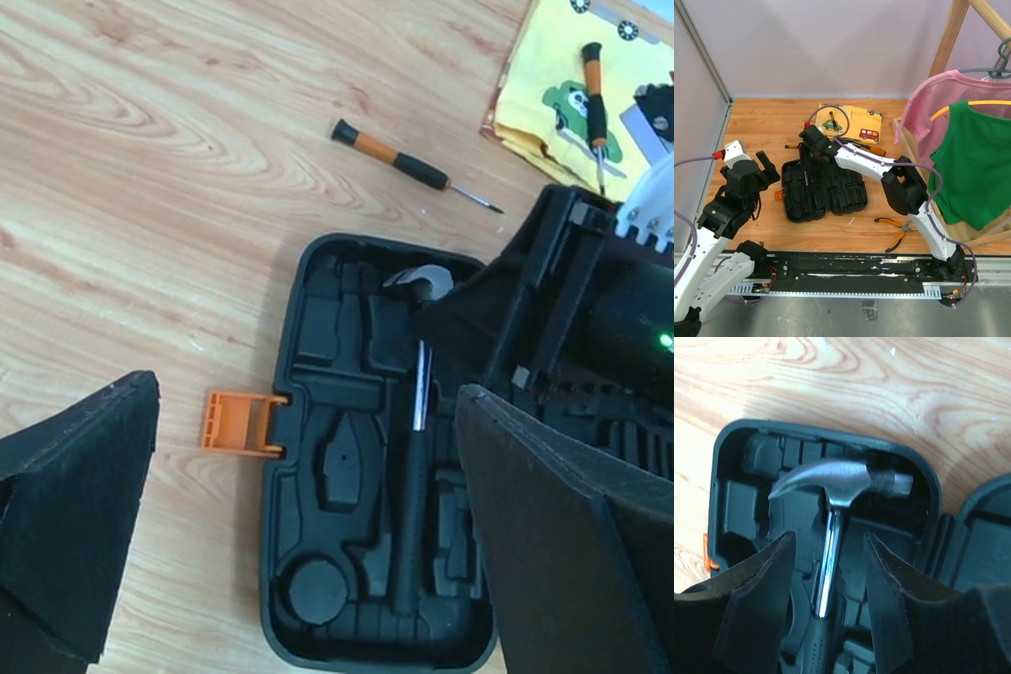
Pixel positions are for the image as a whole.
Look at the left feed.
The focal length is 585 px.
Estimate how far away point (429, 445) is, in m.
0.374
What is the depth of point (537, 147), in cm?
46.6
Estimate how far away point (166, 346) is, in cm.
36.1
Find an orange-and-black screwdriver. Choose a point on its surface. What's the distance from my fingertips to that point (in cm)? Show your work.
Where the fingertips would meet: at (303, 394), depth ≈ 14.9 cm
Orange-and-black screwdriver: at (410, 165), depth ≈ 42.7 cm
Ahead = object depth - fingertip depth = 42.7 - 14.9 = 27.8 cm
Right of the fingertips ≈ 7.7 cm
Down from the fingertips ≈ -13.3 cm
Total distance = sqrt(ahead^2 + right^2 + down^2) = sqrt(27.8^2 + 7.7^2 + (-13.3)^2) = 31.8 cm
